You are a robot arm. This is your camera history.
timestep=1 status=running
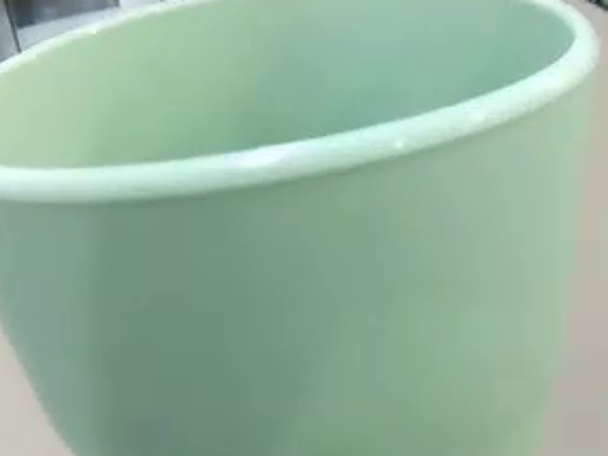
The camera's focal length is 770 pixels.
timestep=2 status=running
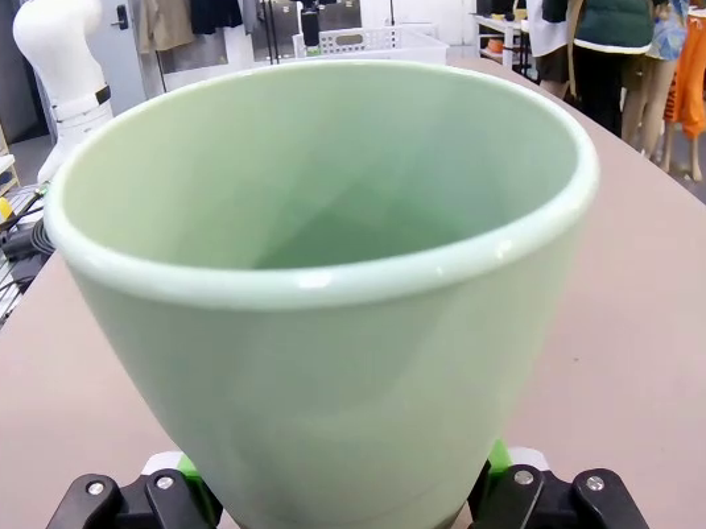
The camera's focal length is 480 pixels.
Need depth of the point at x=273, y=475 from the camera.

About 72 mm.

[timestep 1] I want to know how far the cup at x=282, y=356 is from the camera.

About 70 mm.

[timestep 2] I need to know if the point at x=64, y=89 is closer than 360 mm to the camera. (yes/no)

No.

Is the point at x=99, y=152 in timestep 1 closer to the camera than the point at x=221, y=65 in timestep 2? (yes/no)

Yes.

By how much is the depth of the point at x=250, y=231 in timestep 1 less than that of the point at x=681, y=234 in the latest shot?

262 mm.

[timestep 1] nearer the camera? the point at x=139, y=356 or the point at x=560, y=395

The point at x=139, y=356.

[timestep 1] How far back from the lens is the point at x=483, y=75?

About 120 mm.

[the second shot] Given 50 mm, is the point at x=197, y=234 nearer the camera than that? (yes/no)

No.

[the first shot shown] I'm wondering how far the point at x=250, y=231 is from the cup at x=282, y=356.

About 13 mm.

